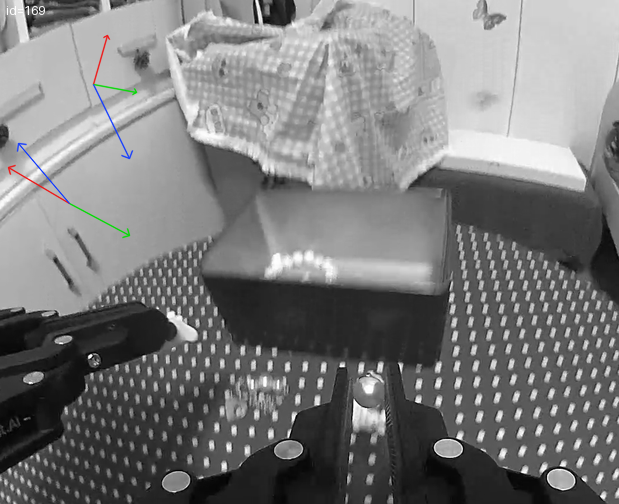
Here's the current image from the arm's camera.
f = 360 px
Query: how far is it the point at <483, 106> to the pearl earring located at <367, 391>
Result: 1.433 metres
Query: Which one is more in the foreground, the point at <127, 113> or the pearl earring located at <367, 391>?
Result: The pearl earring located at <367, 391>
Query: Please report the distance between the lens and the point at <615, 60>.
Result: 0.830 metres
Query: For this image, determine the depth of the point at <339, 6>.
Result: 1.096 metres
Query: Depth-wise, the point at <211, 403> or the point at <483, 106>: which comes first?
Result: The point at <211, 403>
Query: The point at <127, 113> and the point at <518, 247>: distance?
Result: 0.885 metres
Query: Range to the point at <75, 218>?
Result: 0.669 metres
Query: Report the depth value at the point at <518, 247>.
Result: 0.272 metres
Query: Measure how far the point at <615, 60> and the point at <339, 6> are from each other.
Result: 1.037 metres
